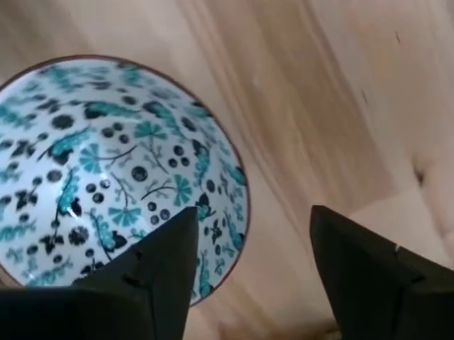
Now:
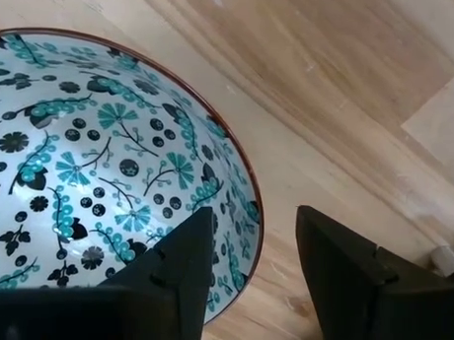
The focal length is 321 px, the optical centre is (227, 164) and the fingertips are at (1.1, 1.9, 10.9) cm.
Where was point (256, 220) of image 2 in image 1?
[238, 247]
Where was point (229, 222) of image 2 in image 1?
[209, 243]
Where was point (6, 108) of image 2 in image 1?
[76, 97]
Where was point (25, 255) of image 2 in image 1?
[28, 215]
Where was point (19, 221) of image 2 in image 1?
[34, 185]
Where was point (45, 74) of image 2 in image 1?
[122, 87]
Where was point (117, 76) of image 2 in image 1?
[172, 109]
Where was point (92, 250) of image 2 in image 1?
[80, 229]
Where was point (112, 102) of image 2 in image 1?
[153, 121]
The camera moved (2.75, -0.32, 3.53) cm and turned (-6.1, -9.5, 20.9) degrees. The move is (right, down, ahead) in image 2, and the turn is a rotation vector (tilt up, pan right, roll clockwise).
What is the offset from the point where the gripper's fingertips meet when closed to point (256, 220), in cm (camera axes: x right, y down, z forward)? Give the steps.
In image 1: (238, 247)
Lens distortion: small
Without the rotation = (238, 247) rotated by (6.1, 9.5, -20.9) degrees = (313, 195)
Parallax in x = 313 - 256 = 57 px
Pixels from centre = 313 - 227 = 86 px
Depth = (focal length * move right - pixels from centre * move ahead) / parallax = (321 * 2.75 - 86 * 3.53) / 57 = (882.75 - 303.58) / 57 = 579.17 / 57 = 10.2 cm
Right of the camera = (x - centre x) * depth / focal length = (256 - 227) * 10.2 / 321 = 0.9 cm
Down from the camera = (y - centre y) * depth / focal length = (220 - 164) * 10.2 / 321 = 1.8 cm
Offset = (right, down, depth) - fingertips = (0.9, 1.8, 10.2) - (1.1, 1.9, 10.9) = (-0.2, -0.1, -0.7) cm
Between the fingers? yes
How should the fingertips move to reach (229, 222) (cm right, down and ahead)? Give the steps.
In image 1: (209, 243)
Lens distortion: small
Without the rotation = (209, 243) rotated by (6.1, 9.5, -20.9) degrees = (284, 200)
Parallax in x = 284 - 229 = 55 px
Pixels from centre = 284 - 227 = 57 px
Depth = (focal length * move right - pixels from centre * move ahead) / parallax = (321 * 2.75 - 57 * 3.53) / 55 = (882.75 - 201.21) / 55 = 681.54 / 55 = 12.4 cm
Right of the camera = (x - centre x) * depth / focal length = (229 - 227) * 12.4 / 321 = 0.1 cm
Down from the camera = (y - centre y) * depth / focal length = (222 - 164) * 12.4 / 321 = 2.2 cm
Offset = (right, down, depth) - fingertips = (0.1, 2.2, 12.4) - (1.1, 1.9, 10.9) = (-1.0, 0.3, 1.5) cm
Between the fingers? maybe
